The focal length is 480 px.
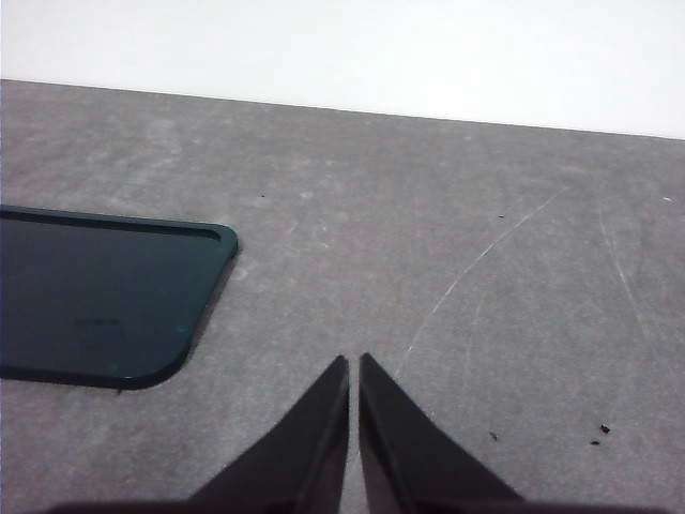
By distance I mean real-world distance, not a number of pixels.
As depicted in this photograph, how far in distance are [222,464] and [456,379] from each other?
134 mm

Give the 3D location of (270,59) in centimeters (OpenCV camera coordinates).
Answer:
(-10.9, -26.4, 65.0)

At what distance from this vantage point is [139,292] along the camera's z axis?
31.4 centimetres

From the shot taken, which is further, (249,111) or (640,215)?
(249,111)

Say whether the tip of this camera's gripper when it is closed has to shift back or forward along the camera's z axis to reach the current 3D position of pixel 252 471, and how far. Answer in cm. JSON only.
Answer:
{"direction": "back", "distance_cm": 5.0}

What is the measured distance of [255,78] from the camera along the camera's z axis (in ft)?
2.180

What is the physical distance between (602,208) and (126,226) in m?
0.440

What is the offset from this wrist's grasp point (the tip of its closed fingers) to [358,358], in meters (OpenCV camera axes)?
(0.003, 0.031, 0.162)

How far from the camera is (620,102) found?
2.152 feet

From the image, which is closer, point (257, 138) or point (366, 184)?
point (366, 184)

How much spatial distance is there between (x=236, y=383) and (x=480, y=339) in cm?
15.2

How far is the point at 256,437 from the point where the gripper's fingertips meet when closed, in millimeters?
135

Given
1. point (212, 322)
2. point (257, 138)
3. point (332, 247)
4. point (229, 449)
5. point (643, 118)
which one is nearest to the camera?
point (229, 449)

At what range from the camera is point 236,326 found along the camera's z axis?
300 millimetres

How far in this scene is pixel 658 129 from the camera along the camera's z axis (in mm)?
672

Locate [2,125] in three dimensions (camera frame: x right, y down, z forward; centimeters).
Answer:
(-39.2, -14.6, 54.2)

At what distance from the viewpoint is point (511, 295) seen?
350 millimetres

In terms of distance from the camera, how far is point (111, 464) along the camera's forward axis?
0.218m

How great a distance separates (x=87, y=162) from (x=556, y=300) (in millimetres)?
446

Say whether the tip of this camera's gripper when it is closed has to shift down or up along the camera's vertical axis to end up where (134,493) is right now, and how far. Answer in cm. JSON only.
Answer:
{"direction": "down", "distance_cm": 7.2}

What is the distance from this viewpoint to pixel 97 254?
0.348 m

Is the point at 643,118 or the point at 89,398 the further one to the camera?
the point at 643,118

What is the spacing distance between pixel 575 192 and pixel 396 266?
0.259m

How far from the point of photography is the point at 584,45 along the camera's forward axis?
0.621 metres

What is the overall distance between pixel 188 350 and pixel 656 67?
0.674m

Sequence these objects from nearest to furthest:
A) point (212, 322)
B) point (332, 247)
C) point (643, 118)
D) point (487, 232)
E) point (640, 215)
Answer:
1. point (212, 322)
2. point (332, 247)
3. point (487, 232)
4. point (640, 215)
5. point (643, 118)

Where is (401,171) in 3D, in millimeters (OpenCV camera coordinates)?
(55, -91, 524)
